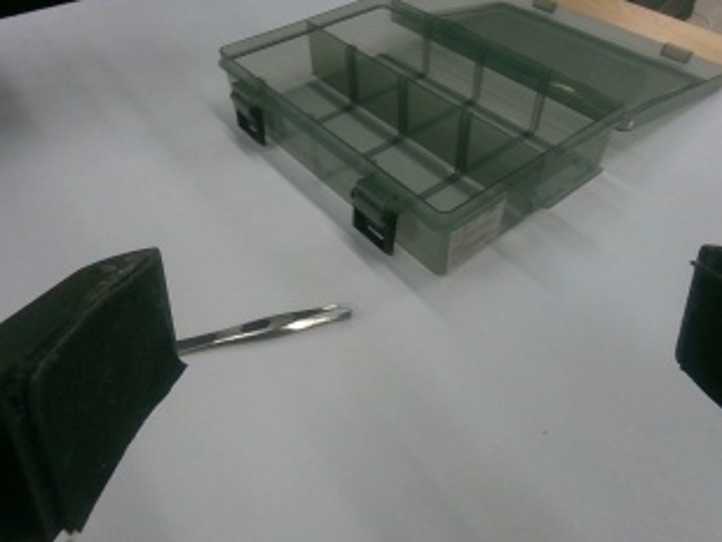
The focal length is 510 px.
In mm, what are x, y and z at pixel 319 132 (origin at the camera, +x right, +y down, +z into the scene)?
(-20, -68, 252)

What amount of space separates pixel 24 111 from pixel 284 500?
0.335m

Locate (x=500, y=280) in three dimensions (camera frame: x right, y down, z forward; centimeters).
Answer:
(6.5, 0.4, 23.4)

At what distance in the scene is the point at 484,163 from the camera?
0.867 feet

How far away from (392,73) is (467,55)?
67 millimetres

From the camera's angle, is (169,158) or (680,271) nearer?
(680,271)

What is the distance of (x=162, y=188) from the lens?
11.48 inches

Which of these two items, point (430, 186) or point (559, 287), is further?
point (430, 186)

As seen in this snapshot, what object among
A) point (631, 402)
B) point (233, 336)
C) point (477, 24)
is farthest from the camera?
point (477, 24)

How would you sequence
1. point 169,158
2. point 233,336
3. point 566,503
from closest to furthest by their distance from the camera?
1. point 566,503
2. point 233,336
3. point 169,158

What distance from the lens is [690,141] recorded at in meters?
0.297

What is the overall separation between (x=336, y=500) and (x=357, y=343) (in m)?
0.064

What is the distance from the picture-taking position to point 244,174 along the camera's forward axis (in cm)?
29.6

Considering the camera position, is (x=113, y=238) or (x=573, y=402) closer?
(x=573, y=402)

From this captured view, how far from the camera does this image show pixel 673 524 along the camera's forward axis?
16.0 centimetres

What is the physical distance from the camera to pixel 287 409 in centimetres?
19.8

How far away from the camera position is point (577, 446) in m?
0.179

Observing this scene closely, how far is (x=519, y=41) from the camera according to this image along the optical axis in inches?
15.32

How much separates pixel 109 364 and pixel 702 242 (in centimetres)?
26.7

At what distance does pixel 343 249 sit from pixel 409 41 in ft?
0.646

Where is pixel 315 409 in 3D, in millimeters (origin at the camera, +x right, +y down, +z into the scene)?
(-17, 53, 197)

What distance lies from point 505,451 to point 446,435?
0.022 metres

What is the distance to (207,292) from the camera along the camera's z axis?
238 millimetres
